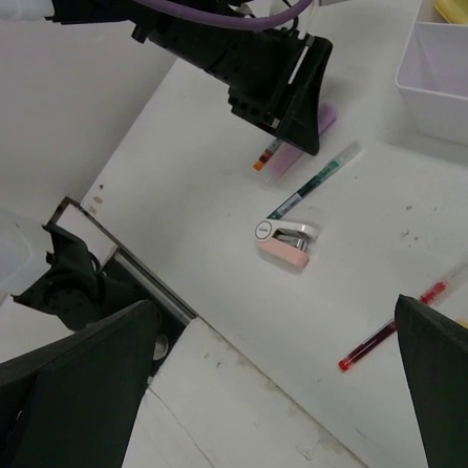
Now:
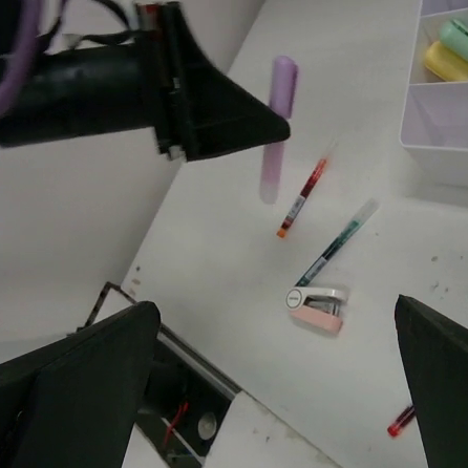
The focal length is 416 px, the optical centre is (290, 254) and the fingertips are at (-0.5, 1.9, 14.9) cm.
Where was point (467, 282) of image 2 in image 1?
[437, 234]
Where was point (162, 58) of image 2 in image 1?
out of view
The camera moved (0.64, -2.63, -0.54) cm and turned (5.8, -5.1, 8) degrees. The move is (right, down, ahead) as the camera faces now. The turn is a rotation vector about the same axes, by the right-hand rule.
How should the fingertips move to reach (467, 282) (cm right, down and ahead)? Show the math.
In image 1: (437, 234)
Lens distortion: small
Without the rotation = (437, 234) rotated by (-5.8, 5.1, -8) degrees = (478, 252)
Parallax in y = 252 - 282 = -30 px
Pixels from centre = 252 - 254 = -2 px
Depth = (focal length × move down - pixels from centre × move ahead) / parallax = (416 × (-2.63) - (-2) × (-0.54)) / (-30) = (-1094.08 - 1.08) / (-30) = -1095.16 / (-30) = 36.5 cm
Right of the camera = (x - centre x) × depth / focal length = (467 - 290) × 36.5 / 416 = 15.5 cm
Down from the camera = (y - centre y) × depth / focal length = (282 - 254) × 36.5 / 416 = 2.5 cm
From the fingertips = (right, down, depth) - fingertips = (15.5, 2.5, 36.5) - (-0.5, 1.9, 14.9) = (16.0, 0.6, 21.6) cm
Would the fingertips close on that exact spot? no
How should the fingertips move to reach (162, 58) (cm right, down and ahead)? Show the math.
In image 1: out of view, so can't triangulate
Depth ≈ 26.2 cm
Right of the camera ≈ -8.2 cm
Down from the camera ≈ -12.5 cm
From the fingertips = (right, down, depth) - fingertips = (-8.2, -12.5, 26.2) - (-0.5, 1.9, 14.9) = (-7.7, -14.4, 11.3) cm
Would the fingertips close on that exact spot? no
